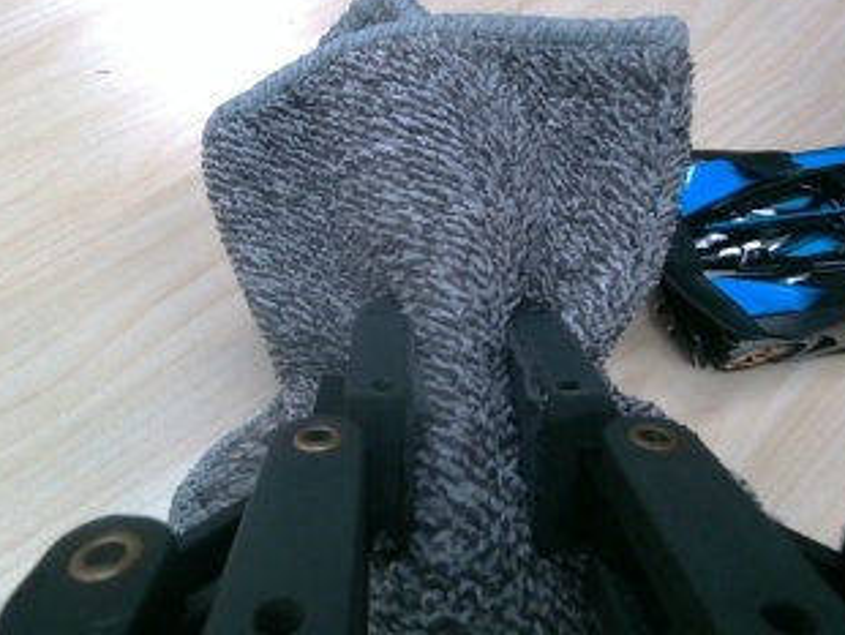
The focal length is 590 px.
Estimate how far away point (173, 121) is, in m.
0.215
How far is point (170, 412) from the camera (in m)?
0.167
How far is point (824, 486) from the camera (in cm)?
16.8
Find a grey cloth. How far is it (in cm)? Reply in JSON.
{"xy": [445, 164], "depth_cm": 8.4}
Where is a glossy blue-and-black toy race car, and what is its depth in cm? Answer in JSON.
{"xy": [819, 265], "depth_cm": 16.7}
